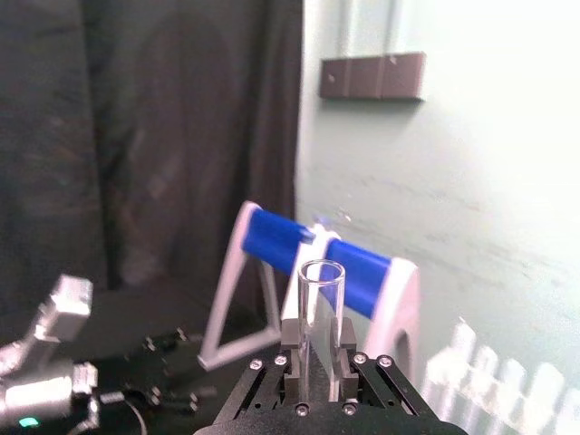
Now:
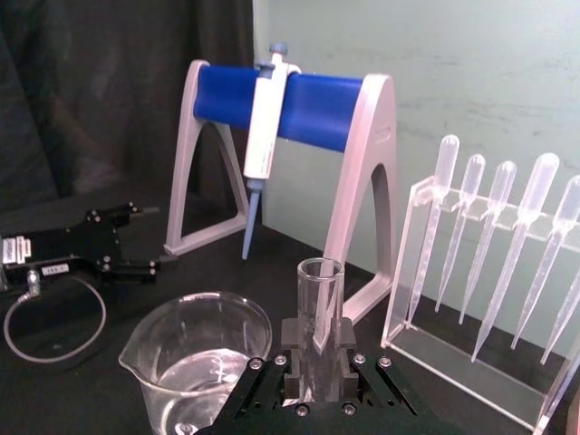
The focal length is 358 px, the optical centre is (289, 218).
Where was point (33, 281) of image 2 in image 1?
[94, 410]
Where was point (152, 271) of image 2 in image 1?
[193, 406]
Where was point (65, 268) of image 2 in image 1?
[120, 396]
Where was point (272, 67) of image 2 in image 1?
[313, 237]
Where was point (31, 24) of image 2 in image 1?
[118, 150]
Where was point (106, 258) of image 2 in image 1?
[155, 390]
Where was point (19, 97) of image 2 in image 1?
[96, 206]
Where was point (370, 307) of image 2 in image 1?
out of view
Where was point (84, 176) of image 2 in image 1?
[134, 271]
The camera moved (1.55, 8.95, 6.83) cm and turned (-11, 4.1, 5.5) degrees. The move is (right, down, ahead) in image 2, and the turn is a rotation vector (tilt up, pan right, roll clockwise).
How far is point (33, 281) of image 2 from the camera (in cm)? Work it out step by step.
Same point in image 1: (94, 410)
Lens distortion: small
Corrected for the turn = (94, 410) rotated by (11, -4.1, -5.5) degrees = (93, 352)
Disparity in y = 352 - 281 = 71 px
Pixels from centre = 352 - 218 = 134 px
Depth = (focal length · move down - pixels from centre · move ahead) / disparity = (358 · 8.95 - 134 · 6.83) / 71 = (3204.1 - 915.22) / 71 = 2288.88 / 71 = 32.2 cm
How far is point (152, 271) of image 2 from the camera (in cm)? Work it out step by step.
Same point in image 1: (193, 406)
Lens distortion: small
Corrected for the turn = (193, 406) rotated by (11, -4.1, -5.5) degrees = (188, 337)
Disparity in y = 337 - 271 = 66 px
Pixels from centre = 337 - 218 = 119 px
Depth = (focal length · move down - pixels from centre · move ahead) / disparity = (358 · 8.95 - 119 · 6.83) / 66 = (3204.1 - 812.77) / 66 = 2391.33 / 66 = 36.2 cm
